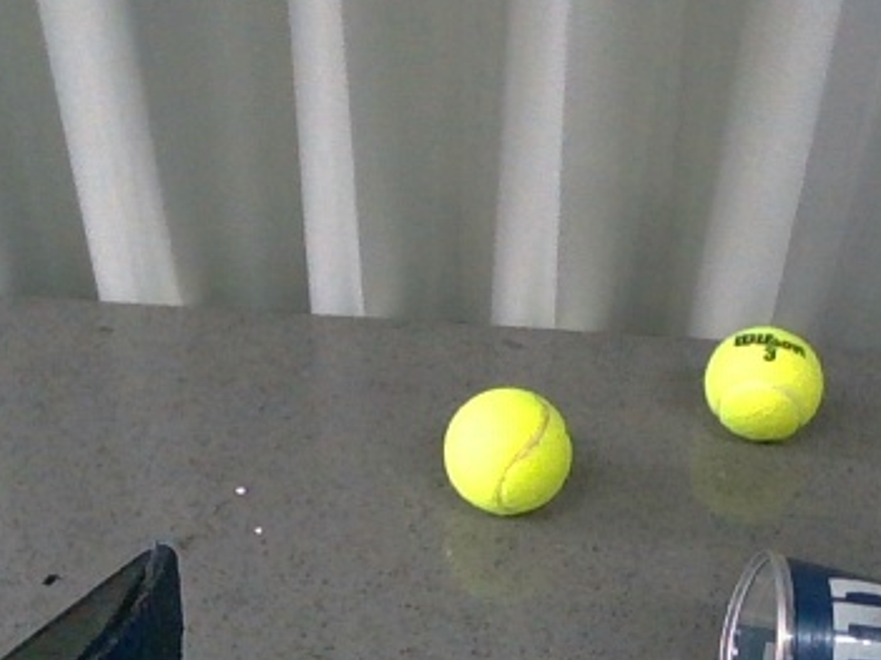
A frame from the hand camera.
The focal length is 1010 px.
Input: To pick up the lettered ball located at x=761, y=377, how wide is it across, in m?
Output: 0.068 m
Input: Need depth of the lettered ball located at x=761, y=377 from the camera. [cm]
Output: 58.0 cm
